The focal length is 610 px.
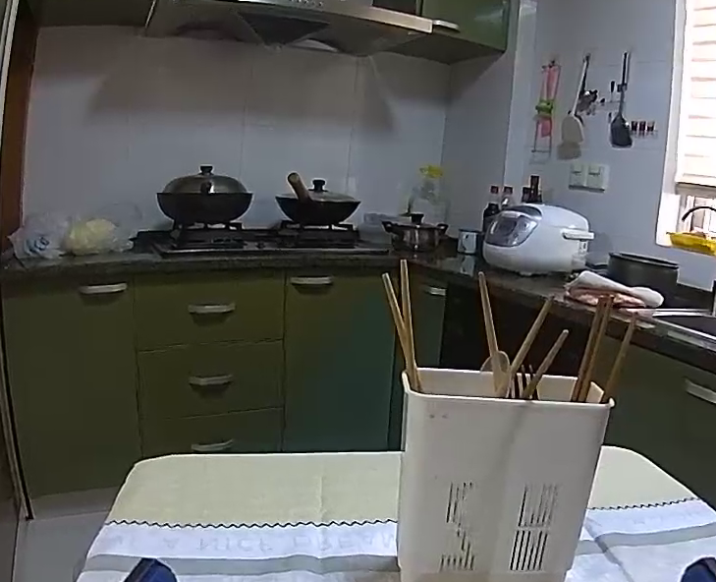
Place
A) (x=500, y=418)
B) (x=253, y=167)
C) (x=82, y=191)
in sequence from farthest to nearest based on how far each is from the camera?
(x=253, y=167) → (x=82, y=191) → (x=500, y=418)

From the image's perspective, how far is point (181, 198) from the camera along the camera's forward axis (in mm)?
1877

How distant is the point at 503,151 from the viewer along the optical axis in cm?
227.0

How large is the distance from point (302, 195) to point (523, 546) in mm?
1665

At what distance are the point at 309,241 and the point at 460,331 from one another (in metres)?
0.655

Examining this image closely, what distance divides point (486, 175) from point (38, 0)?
1785 millimetres

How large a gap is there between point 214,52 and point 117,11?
0.451m

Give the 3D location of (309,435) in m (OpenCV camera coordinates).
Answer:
(-0.167, 0.482, 2.009)

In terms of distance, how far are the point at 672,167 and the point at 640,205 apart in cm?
16.6

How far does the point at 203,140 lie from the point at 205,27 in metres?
0.438

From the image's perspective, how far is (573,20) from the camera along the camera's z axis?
2.015m

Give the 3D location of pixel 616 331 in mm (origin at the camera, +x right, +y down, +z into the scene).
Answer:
(531, 73, 1170)

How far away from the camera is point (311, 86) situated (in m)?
2.364

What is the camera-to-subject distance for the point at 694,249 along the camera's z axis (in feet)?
5.180

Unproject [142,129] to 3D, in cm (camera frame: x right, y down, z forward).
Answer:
(-80.4, -62.3, 211.5)

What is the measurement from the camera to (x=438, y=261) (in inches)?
77.88

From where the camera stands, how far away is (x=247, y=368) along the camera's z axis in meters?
1.866

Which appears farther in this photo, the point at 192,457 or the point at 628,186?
the point at 628,186

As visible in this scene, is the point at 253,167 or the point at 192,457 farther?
the point at 253,167

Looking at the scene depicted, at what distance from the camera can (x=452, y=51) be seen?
7.726 feet

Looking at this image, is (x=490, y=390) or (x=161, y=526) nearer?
(x=490, y=390)

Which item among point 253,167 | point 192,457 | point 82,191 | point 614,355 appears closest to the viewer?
point 192,457

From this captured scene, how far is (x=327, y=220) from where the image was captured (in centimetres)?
213.9
